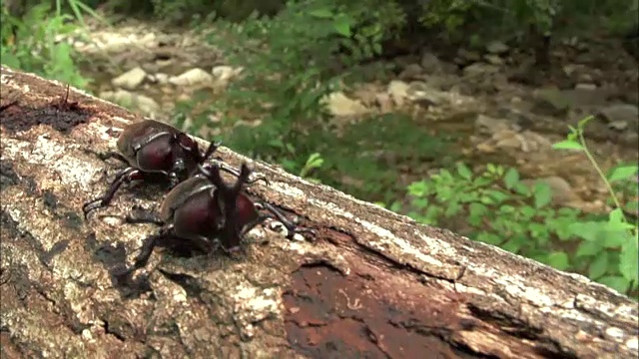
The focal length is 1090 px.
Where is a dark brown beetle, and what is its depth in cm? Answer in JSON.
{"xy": [207, 215], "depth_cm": 37.1}
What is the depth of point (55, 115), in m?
0.464
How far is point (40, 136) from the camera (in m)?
0.453
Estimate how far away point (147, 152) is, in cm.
40.5
